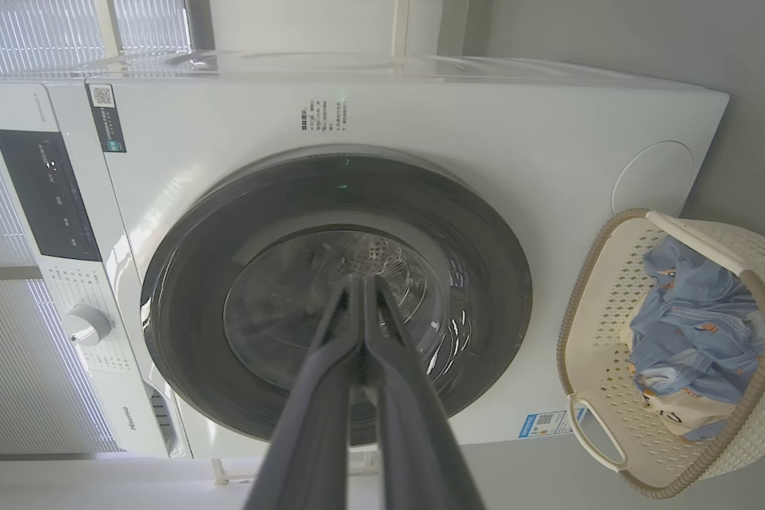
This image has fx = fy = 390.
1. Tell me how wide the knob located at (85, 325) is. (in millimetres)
53 millimetres
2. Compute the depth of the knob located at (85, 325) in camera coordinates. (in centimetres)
50 centimetres
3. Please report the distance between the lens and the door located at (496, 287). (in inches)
19 inches
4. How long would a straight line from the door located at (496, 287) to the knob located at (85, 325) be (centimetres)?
52 centimetres
